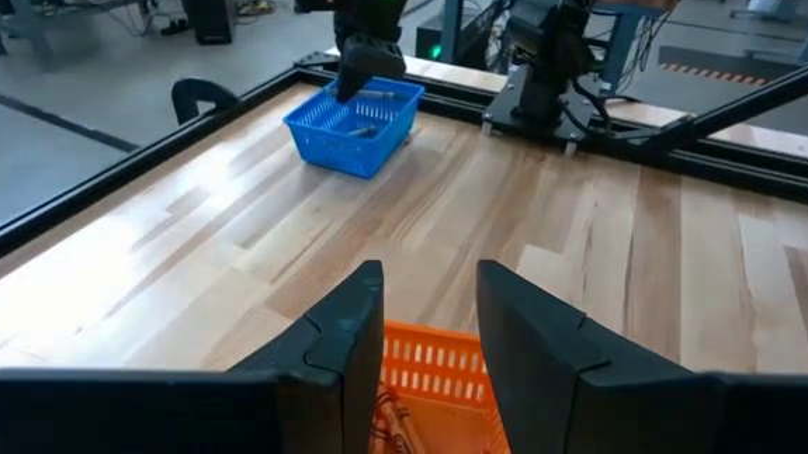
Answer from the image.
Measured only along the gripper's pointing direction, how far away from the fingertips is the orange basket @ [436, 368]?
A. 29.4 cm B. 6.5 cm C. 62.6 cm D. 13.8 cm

D

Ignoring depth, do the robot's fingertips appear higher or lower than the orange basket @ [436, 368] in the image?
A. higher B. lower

A

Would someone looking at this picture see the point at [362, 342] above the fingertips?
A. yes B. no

B

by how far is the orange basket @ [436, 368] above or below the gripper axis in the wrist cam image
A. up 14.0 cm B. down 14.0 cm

B

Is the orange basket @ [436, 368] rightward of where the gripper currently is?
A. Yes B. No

A

